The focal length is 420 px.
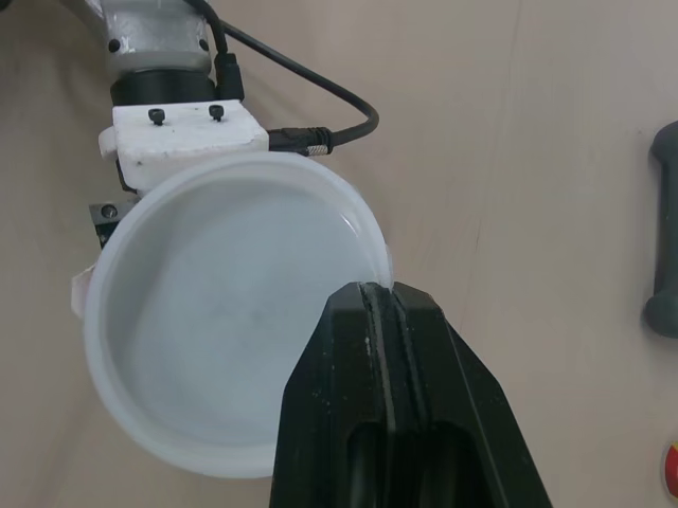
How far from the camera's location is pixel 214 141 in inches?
5.87

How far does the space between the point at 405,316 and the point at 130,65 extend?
0.181 meters

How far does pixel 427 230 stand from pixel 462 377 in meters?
0.255

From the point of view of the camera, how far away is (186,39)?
193 mm

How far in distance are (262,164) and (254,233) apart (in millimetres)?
18

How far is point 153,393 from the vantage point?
95 millimetres

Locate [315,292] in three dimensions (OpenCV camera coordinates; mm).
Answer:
(-7, 10, 109)

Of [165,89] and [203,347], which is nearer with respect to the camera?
[203,347]

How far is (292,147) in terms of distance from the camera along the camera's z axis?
17.3 centimetres

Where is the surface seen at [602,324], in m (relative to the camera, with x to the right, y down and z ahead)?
(0.241, 0.064, 0.381)

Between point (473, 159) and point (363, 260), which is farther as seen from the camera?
point (473, 159)

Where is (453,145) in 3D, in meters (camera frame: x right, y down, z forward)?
(0.090, -0.087, 0.333)

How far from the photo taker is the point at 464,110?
0.342 m

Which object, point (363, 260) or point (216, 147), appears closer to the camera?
point (363, 260)

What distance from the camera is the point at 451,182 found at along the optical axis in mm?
327

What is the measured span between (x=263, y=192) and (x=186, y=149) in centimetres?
5.7

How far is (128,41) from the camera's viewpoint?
18.3cm

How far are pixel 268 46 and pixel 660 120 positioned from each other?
0.446 m

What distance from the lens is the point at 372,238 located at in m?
0.106

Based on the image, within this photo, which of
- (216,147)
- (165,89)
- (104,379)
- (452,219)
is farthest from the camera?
(452,219)

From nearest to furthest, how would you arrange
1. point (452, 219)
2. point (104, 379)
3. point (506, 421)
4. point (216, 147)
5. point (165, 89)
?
point (506, 421)
point (104, 379)
point (216, 147)
point (165, 89)
point (452, 219)

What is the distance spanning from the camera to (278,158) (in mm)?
99
